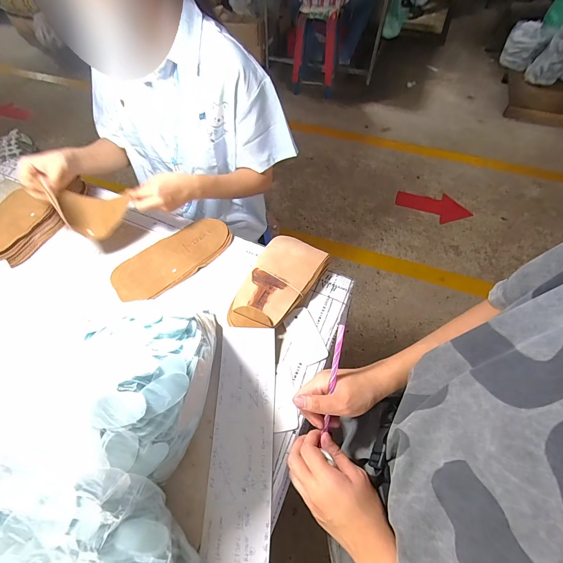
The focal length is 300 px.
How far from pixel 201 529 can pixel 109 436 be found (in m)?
0.221

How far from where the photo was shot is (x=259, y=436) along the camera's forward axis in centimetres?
45.7

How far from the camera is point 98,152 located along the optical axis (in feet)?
2.341

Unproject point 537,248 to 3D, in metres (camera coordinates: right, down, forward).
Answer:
(1.532, -0.197, 1.796)

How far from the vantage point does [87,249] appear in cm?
66.4

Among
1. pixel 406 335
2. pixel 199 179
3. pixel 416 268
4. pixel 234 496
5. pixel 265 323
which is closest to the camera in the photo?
pixel 234 496

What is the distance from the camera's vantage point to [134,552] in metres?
0.294

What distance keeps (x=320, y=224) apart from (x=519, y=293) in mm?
1609

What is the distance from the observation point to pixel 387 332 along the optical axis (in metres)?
1.518

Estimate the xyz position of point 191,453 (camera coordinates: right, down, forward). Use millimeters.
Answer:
(-137, 261, 446)

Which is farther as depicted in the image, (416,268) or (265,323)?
(416,268)

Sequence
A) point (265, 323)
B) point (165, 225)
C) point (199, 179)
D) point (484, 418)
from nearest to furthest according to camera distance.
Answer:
point (484, 418) < point (265, 323) < point (199, 179) < point (165, 225)

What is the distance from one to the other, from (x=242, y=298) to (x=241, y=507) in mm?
320

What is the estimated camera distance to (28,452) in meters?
0.288

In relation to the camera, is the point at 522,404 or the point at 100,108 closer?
the point at 522,404

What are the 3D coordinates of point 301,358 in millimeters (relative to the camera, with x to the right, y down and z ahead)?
(34, 136, 520)

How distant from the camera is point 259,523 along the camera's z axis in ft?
1.322

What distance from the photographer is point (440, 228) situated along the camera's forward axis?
6.180 ft

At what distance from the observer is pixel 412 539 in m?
0.274

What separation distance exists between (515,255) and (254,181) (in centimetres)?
178.8

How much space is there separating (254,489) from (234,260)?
16.31 inches

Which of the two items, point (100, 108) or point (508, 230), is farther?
point (508, 230)

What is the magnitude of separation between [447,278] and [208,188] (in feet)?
4.944
